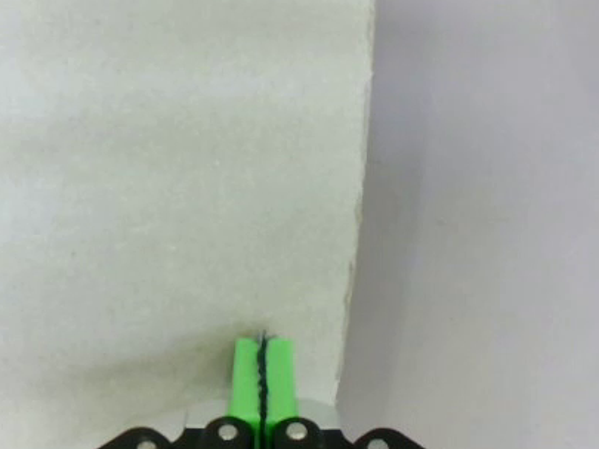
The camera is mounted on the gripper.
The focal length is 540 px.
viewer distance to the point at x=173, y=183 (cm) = 13.5
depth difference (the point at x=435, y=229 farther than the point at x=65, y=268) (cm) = 8.3
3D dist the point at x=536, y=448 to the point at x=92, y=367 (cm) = 23.5
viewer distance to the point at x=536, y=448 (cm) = 25.6
